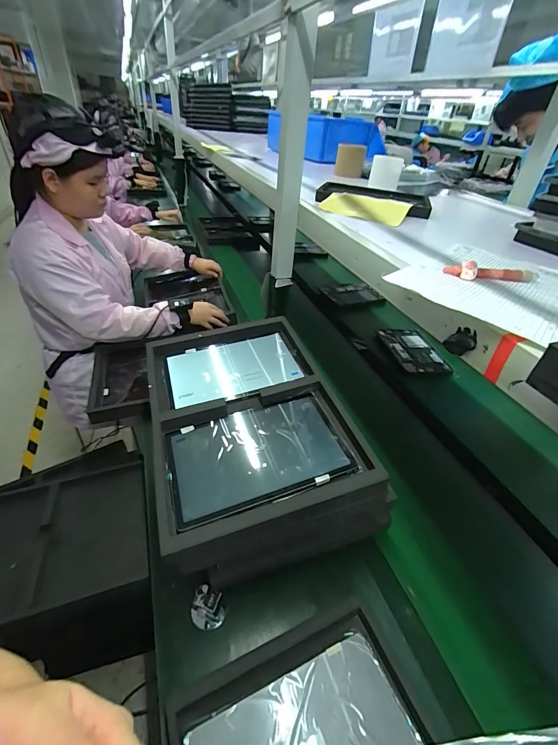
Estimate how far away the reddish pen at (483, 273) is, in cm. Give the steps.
Opposite edges: (442, 269), (533, 273)
Real size across the view ~ 12.3 cm
Size in the image = sqrt((533 - 442)**2 + (273 - 269)**2) = 91 px
Focal length ~ 340 px
Depth = focal length * real size / size in the image = 340 * 12.3 / 91 = 46.0 cm
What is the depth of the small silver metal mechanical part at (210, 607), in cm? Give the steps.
Opposite edges: (206, 584), (206, 631)
Real size across the view ~ 7.0 cm
Size in the image = 631 - 584 = 47 px
Depth = focal length * real size / size in the image = 340 * 7.0 / 47 = 50.6 cm
